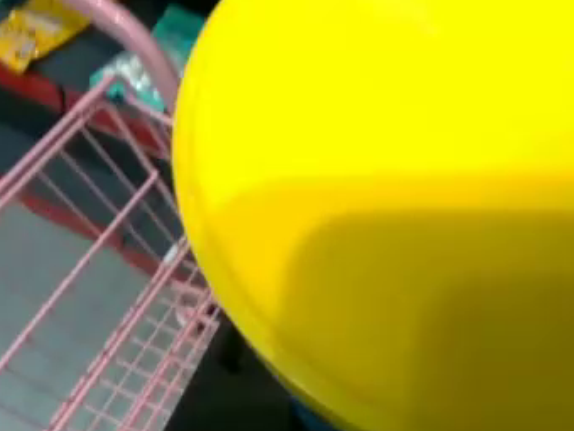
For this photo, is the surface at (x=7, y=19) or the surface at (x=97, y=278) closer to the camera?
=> the surface at (x=7, y=19)
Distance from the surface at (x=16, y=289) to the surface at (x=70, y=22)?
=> approx. 63 cm
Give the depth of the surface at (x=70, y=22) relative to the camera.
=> approx. 92 cm
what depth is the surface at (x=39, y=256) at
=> approx. 131 cm
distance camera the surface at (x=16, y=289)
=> approx. 128 cm
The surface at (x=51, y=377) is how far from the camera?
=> approx. 117 cm
